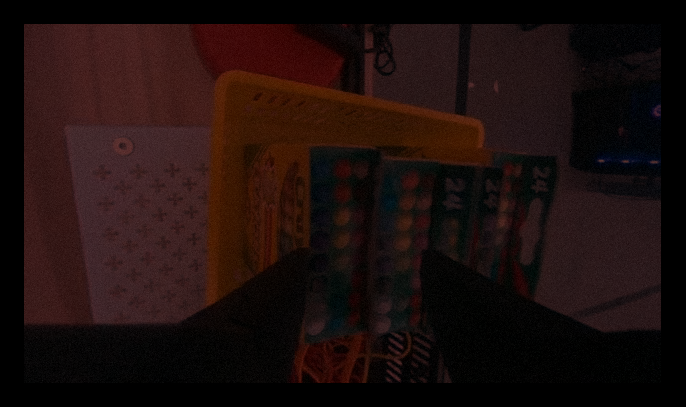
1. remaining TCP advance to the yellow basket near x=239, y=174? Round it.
5 centimetres
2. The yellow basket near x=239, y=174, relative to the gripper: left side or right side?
Left
